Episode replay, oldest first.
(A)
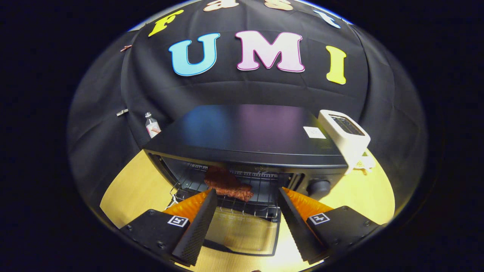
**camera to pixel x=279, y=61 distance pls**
roughly 46.6 cm

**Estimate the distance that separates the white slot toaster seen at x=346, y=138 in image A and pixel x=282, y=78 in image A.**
roughly 45.8 cm

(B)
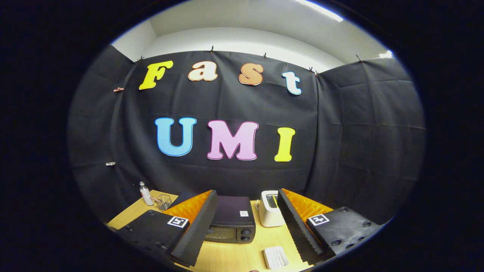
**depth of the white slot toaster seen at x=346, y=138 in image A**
roughly 21.8 cm

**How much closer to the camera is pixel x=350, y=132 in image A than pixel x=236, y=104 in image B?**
59.8 cm

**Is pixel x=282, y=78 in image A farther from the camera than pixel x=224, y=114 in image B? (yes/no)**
no

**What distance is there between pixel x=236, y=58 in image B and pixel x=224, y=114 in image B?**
roughly 60.4 cm

